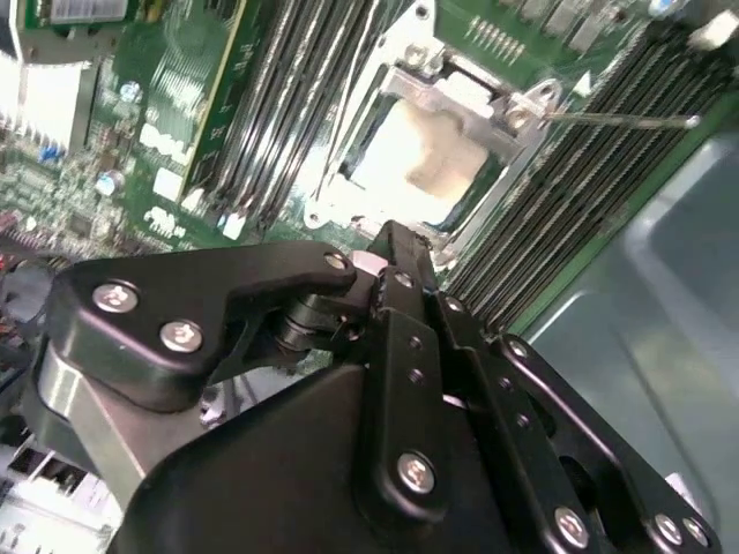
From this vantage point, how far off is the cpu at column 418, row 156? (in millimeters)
186 millimeters
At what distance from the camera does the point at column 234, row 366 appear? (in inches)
3.9 inches
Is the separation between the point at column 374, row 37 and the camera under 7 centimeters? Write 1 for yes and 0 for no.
0
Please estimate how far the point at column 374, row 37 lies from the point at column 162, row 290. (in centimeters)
13.9 centimeters
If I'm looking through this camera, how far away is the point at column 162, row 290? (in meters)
0.075 meters
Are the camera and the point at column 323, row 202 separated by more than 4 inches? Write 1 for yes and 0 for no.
1
